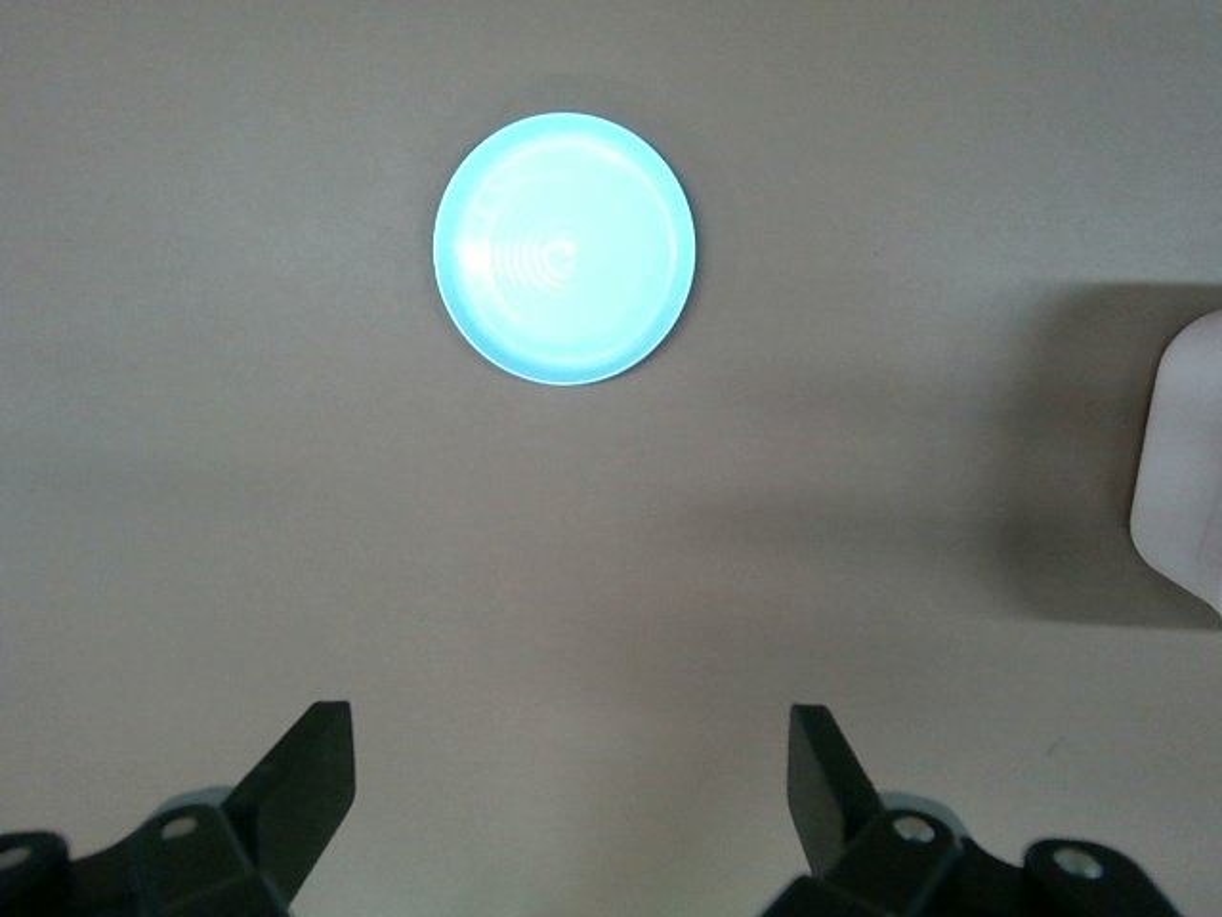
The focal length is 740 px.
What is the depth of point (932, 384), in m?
0.545
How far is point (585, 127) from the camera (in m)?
0.507
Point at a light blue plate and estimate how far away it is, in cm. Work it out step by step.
Pixel: (566, 251)
Opposite edges: (565, 113), (565, 384)
Size in the image = 384 − 113 = 271 px
True size ≈ 18.6 cm
Distance = focal length × true size ÷ size in the image = 740 × 18.6 ÷ 271 = 50.8 cm
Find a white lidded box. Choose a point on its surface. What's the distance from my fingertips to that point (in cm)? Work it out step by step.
Where the fingertips would meet: pixel (570, 746), depth ≈ 16.4 cm
White lidded box: pixel (1182, 480), depth ≈ 48.6 cm
Ahead = object depth − fingertip depth = 48.6 − 16.4 = 32.2 cm
Right of the fingertips ≈ 38.6 cm
Down from the fingertips ≈ -5.3 cm
Straight-line distance = √(ahead² + right² + down²) = √(32.2² + 38.6² + (-5.3)²) = 50.5 cm
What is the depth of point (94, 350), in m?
0.568
